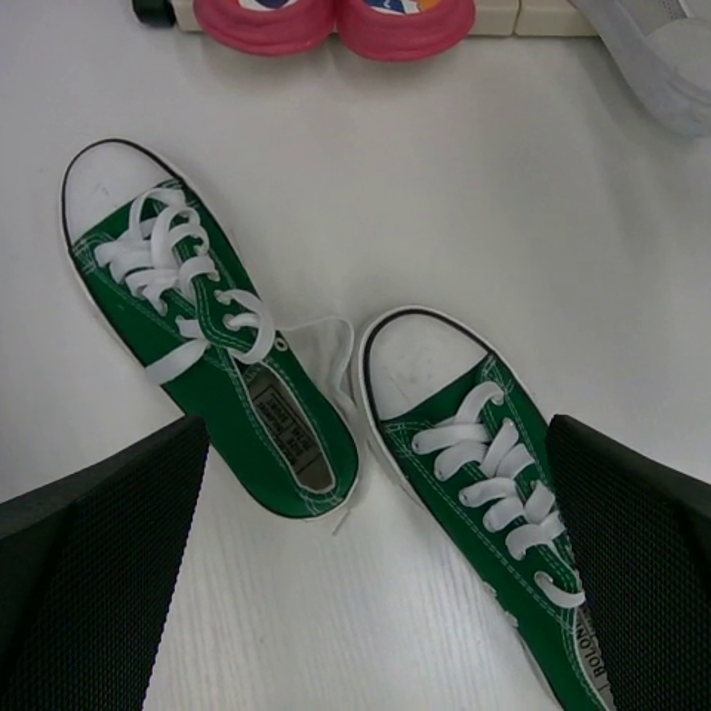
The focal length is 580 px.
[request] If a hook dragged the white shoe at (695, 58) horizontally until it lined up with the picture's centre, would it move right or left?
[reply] Left.
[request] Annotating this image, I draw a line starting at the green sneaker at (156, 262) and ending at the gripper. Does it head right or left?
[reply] Right.
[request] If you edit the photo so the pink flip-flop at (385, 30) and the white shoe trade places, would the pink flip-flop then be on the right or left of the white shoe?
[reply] Right.
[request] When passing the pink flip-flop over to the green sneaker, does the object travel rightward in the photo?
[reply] No.
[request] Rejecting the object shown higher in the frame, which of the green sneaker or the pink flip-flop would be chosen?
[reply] The green sneaker.
